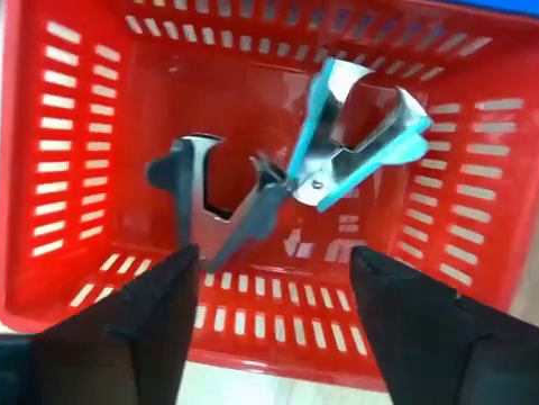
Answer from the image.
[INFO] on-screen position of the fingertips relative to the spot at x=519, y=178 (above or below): below
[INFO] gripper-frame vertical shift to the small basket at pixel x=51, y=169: up 2.3 cm
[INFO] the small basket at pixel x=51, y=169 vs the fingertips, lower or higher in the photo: higher
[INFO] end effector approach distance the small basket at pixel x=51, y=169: 3.1 cm
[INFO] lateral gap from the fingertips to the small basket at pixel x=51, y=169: left 8.0 cm
